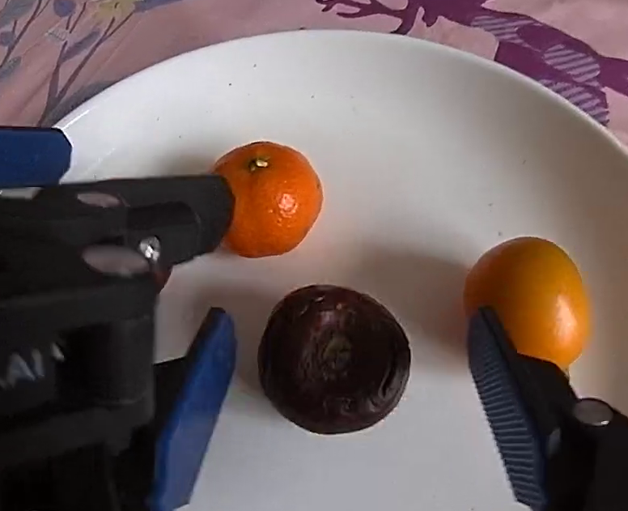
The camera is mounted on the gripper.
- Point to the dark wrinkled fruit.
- (333, 355)
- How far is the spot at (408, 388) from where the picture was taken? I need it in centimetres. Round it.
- ~14 centimetres
